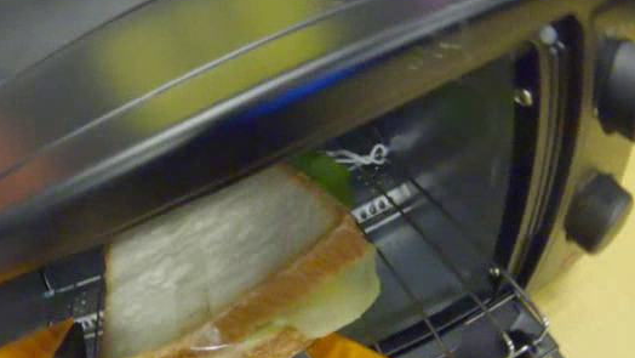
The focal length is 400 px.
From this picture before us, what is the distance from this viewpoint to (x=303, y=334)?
0.369 feet

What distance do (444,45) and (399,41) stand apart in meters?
0.012

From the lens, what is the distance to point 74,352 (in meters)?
0.110

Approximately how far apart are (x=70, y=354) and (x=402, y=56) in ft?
0.468

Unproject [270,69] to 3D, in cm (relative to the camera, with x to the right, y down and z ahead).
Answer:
(-0.8, -2.4, 7.4)

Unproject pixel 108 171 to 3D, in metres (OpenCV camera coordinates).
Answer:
(-0.036, -0.002, 0.063)

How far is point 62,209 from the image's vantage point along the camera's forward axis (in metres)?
0.061

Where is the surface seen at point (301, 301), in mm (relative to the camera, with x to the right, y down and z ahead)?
(-3, 40, 111)

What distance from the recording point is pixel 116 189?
0.208 feet

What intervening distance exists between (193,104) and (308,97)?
0.070 feet

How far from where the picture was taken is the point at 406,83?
0.079 meters

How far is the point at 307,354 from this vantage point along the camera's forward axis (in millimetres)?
118

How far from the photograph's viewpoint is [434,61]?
79 millimetres

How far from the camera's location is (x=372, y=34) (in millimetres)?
75

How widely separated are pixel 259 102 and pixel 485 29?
0.192ft

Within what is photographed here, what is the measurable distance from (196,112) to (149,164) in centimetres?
1.4

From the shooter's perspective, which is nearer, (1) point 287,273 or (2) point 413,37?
(2) point 413,37

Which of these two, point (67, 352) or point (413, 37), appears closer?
point (413, 37)

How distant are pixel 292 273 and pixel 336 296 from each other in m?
0.016

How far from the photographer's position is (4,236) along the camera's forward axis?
0.191ft

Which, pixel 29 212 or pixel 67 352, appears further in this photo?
pixel 67 352
